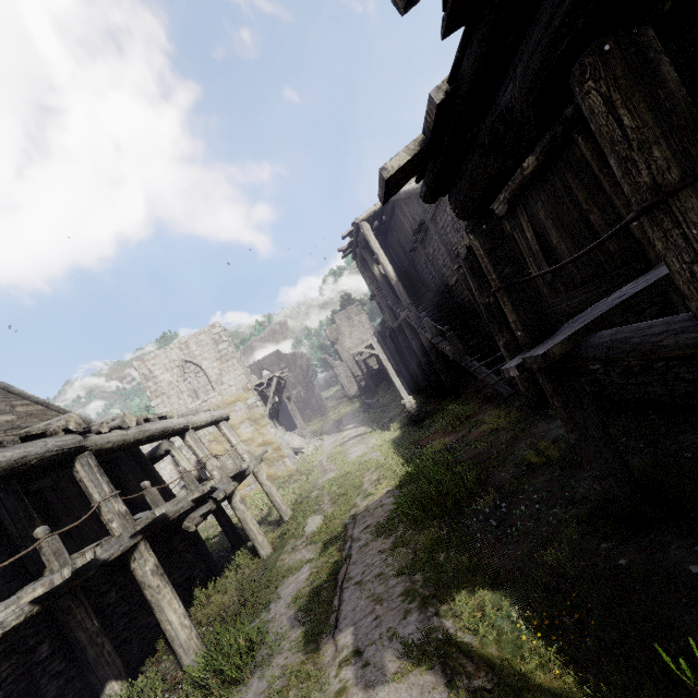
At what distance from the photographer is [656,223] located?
7.18ft

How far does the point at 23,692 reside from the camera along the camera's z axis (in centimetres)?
589

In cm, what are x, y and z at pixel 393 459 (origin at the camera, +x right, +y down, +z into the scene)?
(157, 393, 1238)

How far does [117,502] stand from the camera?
22.9ft

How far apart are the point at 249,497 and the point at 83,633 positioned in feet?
51.7

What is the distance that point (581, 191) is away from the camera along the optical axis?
5.34 m

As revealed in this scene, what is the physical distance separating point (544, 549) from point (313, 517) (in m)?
6.96

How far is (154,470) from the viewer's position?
1168 centimetres

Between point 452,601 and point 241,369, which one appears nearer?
point 452,601

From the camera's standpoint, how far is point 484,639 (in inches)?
140

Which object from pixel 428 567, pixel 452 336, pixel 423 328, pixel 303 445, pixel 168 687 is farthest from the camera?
pixel 303 445

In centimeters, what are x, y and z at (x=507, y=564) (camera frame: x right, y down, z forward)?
(208, 282, 457)

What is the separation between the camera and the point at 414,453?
40.7 feet

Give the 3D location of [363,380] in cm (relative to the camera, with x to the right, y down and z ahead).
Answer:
(193, 407, 4566)

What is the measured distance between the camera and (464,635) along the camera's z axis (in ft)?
11.8

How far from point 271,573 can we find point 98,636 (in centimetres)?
346

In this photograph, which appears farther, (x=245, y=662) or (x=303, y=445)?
(x=303, y=445)

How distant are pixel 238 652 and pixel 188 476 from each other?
540 centimetres

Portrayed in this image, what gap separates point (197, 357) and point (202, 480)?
11592mm

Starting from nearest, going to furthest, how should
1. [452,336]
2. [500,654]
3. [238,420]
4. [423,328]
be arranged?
[500,654] < [452,336] < [423,328] < [238,420]

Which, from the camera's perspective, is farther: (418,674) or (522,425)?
(522,425)

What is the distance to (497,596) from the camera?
4.08m

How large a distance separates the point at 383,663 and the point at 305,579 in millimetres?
3670
